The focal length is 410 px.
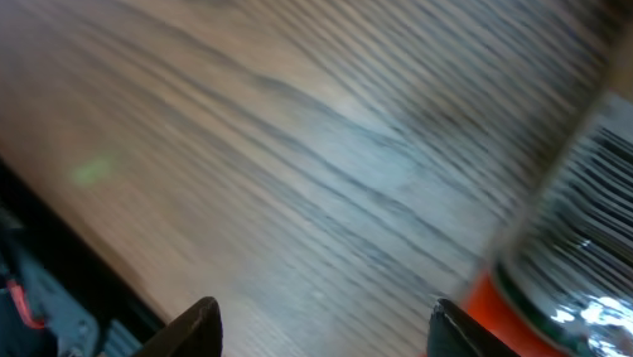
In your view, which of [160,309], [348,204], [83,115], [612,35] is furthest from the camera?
[160,309]

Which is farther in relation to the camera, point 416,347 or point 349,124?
point 416,347

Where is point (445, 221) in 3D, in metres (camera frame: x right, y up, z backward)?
(0.040, -0.013, -0.127)

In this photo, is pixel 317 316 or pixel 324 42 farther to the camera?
pixel 317 316

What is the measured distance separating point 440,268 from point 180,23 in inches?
4.89

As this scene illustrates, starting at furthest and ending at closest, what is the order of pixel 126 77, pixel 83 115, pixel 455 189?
pixel 83 115, pixel 126 77, pixel 455 189

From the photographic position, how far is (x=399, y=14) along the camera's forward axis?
106 millimetres

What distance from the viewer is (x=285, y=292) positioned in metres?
0.183

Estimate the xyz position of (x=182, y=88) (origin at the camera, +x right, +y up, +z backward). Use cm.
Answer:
(-5.2, 3.5, -16.0)

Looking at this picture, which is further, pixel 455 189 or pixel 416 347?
pixel 416 347

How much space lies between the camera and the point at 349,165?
0.136 meters

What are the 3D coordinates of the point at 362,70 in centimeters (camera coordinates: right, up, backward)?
(1.3, 3.2, -11.9)

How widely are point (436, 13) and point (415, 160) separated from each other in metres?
0.042

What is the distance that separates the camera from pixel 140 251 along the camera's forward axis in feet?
0.770

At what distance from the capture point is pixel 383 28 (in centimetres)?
11.0

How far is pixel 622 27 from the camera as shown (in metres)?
0.084

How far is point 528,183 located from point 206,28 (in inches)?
4.49

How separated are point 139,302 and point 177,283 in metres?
0.052

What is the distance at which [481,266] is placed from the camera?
5.01 inches

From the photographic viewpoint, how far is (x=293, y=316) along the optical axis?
18.8 cm

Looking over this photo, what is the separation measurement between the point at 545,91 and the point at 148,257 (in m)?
0.213

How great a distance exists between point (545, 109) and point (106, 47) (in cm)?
16.6

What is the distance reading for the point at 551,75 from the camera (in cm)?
9.5
